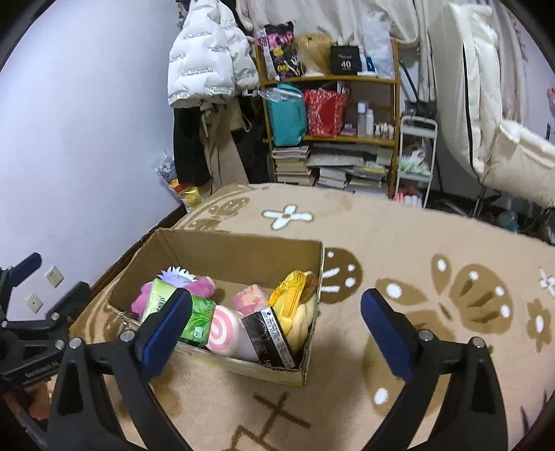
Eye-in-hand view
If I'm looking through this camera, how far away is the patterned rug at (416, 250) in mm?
The patterned rug at (416, 250) sits about 342 millimeters away.
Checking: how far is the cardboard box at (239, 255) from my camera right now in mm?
Depth: 283 millimeters.
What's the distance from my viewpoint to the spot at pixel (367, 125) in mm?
The depth is 957 millimeters.
